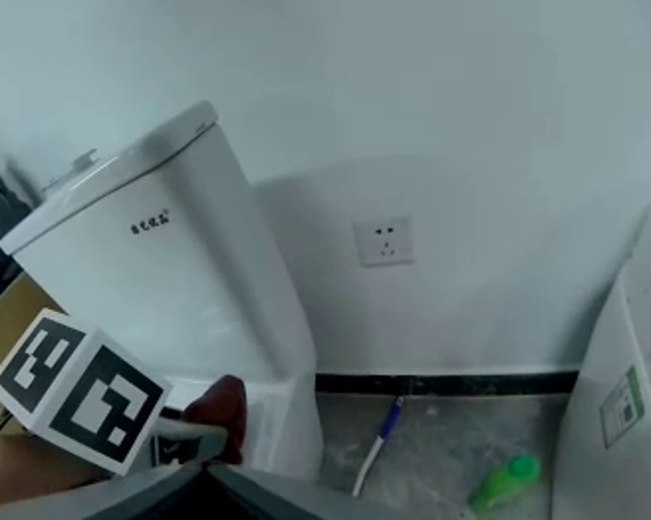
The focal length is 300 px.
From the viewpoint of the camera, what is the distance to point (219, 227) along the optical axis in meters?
0.257

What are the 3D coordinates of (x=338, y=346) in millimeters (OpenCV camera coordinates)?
(33, 182, 645)

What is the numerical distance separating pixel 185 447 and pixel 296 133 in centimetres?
37.6

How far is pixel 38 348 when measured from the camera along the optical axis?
0.352ft

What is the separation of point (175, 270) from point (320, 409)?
609 mm

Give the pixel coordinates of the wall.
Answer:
(368, 36)

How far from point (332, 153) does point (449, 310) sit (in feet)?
1.101

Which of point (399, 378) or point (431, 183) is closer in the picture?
point (431, 183)

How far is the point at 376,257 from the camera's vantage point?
1.634ft

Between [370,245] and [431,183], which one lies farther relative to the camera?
[370,245]

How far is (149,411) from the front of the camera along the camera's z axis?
0.135m

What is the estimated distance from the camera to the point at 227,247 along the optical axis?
26.7 cm

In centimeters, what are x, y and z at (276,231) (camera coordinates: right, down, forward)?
(-7.5, -4.7, 48.4)

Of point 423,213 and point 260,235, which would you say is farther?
point 423,213

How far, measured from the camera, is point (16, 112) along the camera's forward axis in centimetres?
33.7

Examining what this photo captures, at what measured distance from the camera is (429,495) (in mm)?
533

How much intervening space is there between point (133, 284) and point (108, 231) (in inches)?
2.92

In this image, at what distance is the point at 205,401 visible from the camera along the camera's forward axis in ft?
0.787

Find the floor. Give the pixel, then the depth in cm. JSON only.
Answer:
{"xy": [447, 443], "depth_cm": 61.6}
